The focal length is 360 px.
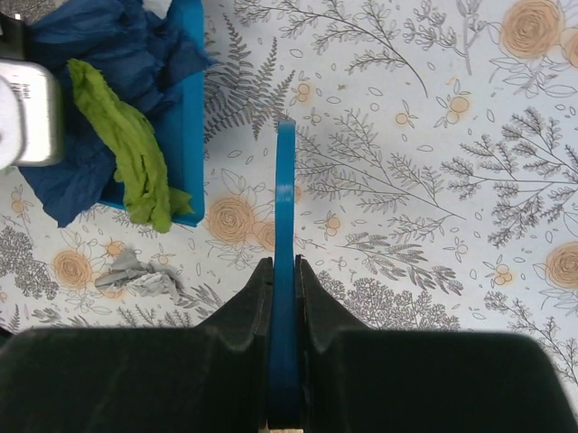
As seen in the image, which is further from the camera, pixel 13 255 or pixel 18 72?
pixel 13 255

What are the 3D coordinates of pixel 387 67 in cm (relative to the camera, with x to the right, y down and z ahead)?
(7.3, -11.4, 26.3)

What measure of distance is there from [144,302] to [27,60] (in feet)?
0.823

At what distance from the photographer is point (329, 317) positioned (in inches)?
3.34

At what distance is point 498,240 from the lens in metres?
0.282

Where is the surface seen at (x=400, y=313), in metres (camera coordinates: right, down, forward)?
(0.097, 0.081, 0.309)

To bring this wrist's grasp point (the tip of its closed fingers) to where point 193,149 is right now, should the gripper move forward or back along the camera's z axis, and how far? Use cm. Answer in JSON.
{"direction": "forward", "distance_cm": 5.5}

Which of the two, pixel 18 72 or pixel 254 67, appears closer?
pixel 18 72

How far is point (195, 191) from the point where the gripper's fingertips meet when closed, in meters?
0.088

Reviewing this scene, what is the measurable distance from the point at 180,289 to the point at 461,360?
1.072 feet

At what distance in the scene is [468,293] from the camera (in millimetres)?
296

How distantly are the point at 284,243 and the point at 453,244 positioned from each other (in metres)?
0.204

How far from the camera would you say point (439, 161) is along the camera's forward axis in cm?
27.4

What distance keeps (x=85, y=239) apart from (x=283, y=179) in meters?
0.271

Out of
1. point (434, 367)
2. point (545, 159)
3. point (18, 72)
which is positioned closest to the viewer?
point (434, 367)

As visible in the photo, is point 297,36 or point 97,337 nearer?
point 97,337

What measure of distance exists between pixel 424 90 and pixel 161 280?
0.272 metres

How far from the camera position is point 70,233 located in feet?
1.098

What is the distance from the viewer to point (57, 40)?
0.148m

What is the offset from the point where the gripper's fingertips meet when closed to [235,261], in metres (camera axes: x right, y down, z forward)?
(-0.047, 0.017, 0.169)

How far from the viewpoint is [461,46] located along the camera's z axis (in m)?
0.253

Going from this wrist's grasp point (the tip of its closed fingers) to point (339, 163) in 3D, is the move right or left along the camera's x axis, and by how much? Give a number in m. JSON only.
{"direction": "right", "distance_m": 0.041}

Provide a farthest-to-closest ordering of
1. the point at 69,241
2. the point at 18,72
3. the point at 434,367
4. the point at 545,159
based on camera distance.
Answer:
the point at 69,241, the point at 545,159, the point at 18,72, the point at 434,367

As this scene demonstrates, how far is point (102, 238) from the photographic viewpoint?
0.331m

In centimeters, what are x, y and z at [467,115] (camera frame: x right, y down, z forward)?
(13.3, -7.9, 26.3)

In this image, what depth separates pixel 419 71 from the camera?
26.1cm

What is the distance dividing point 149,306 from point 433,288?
10.31 inches
